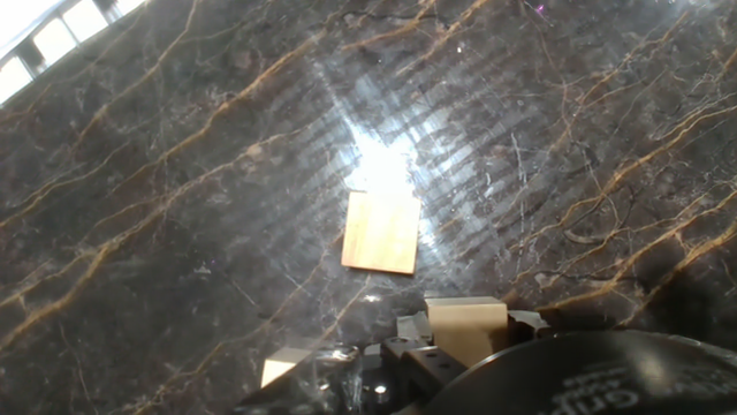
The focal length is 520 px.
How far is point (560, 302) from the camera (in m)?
0.229
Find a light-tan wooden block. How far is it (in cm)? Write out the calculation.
Location: (382, 224)
Endpoints: (377, 270), (385, 193)
Size in the image = sqrt((385 - 377)**2 + (270 - 193)**2) = 77 px
Real size ~ 3.1 cm
Distance from the camera = focal length * real size / size in the image = 520 * 3.1 / 77 = 20.9 cm
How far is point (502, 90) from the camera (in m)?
0.237
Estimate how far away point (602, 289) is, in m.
0.229
